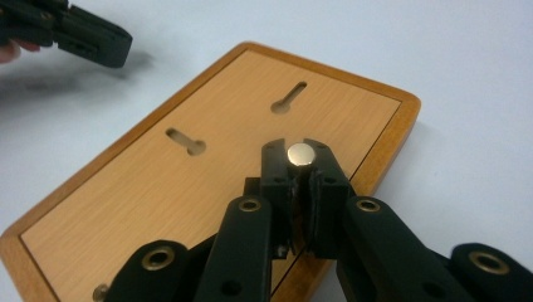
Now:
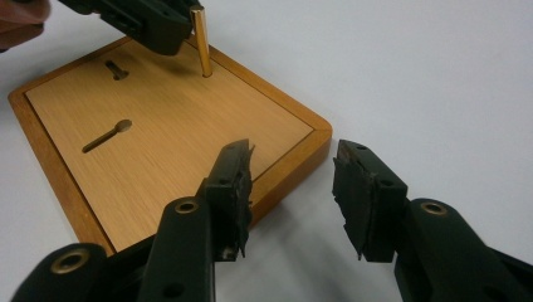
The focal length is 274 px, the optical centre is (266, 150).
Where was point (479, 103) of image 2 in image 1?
out of view
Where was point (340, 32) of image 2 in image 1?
[398, 60]
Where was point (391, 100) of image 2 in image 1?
[494, 146]
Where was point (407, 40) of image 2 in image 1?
[483, 65]
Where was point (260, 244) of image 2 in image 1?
out of view
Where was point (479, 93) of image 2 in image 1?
out of view
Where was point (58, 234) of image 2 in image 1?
out of view
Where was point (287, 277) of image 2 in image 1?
out of view
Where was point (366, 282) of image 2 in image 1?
out of view
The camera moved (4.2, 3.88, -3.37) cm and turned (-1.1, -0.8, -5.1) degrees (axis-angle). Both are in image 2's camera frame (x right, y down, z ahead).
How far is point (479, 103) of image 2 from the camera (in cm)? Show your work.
Same point in image 1: out of view, so can't triangulate
Estimated depth ≈ 16.9 cm
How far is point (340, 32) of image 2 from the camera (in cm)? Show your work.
Same point in image 1: (398, 60)
Lens distortion: small
Without the rotation = (398, 60) rotated by (1.1, 0.8, 5.1) degrees = (411, 66)
Disparity in x = 411 − 340 = 71 px
Pixels from centre = 411 − 266 = 145 px
Depth = (focal length × move right − pixels from centre × move ahead) ÷ disparity = (274 × 4.2 − 145 × (-3.37)) ÷ 71 = (1150.8 − (-488.65)) ÷ 71 = 1639.45 ÷ 71 = 23.1 cm
